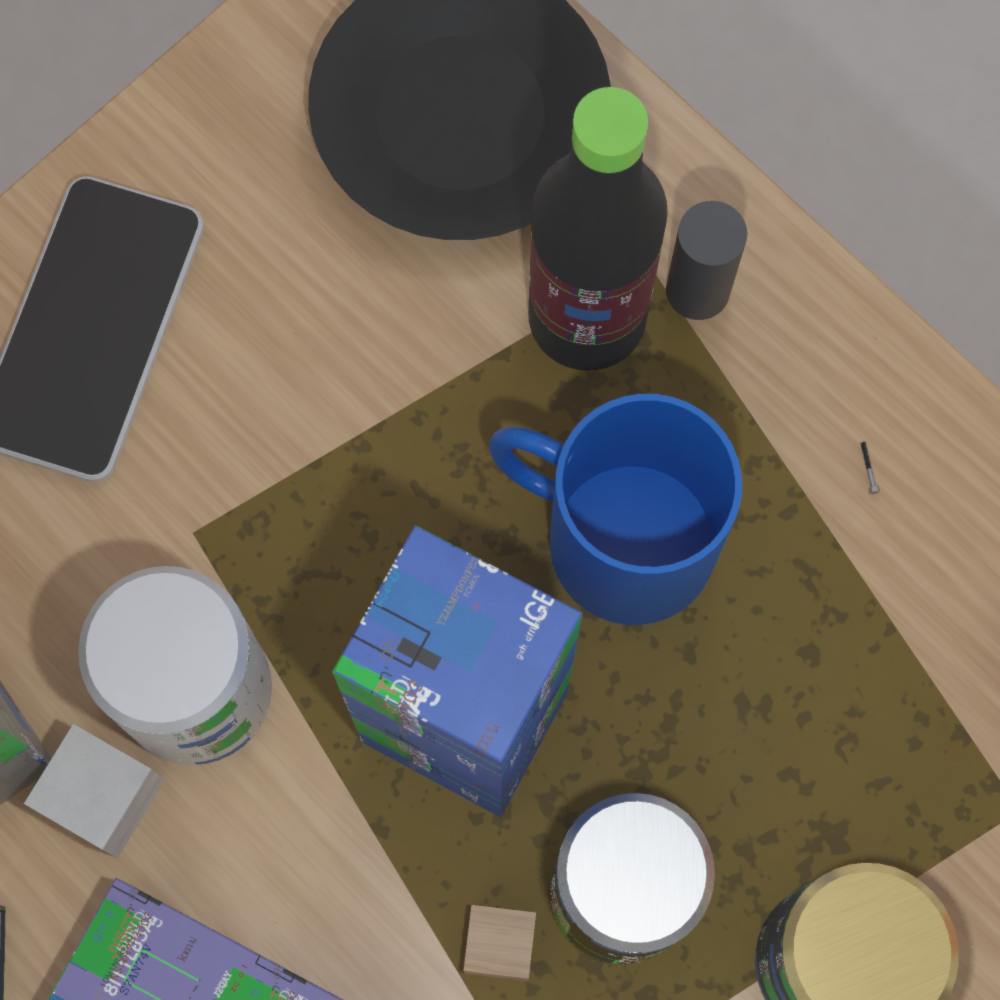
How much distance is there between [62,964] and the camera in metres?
1.013

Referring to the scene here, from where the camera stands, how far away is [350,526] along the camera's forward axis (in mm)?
1066

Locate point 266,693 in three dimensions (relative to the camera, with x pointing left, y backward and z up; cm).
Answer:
(11.0, -102.0, -9.1)

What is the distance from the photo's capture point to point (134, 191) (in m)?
1.102

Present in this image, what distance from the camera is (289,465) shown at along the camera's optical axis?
1.074m

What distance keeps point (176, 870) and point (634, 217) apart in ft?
1.232

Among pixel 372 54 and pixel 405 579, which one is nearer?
pixel 405 579

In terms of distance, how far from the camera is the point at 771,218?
1.107 meters

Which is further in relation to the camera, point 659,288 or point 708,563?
point 659,288

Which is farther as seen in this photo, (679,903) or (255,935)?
(255,935)

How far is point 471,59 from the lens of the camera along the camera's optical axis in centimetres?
112.5

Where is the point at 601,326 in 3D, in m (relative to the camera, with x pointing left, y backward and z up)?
(-0.048, -1.022, 0.082)

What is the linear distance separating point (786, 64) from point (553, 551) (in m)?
1.032

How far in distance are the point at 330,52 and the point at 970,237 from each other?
94.4 centimetres

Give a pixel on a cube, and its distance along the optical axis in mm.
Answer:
(95, 791), 991 mm

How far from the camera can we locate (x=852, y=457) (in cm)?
107.5

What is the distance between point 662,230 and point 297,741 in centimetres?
30.1

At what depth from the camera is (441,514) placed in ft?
3.502

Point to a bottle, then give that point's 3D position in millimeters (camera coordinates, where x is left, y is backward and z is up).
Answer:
(596,237), at (-42, -934, 113)
